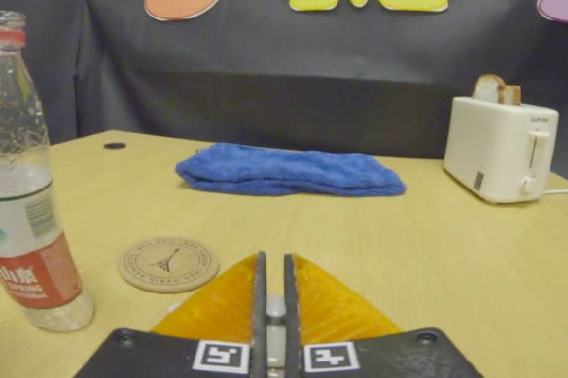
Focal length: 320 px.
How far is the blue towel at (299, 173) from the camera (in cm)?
49.8
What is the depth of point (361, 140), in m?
0.680
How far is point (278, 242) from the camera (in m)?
0.317
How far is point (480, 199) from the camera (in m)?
0.409
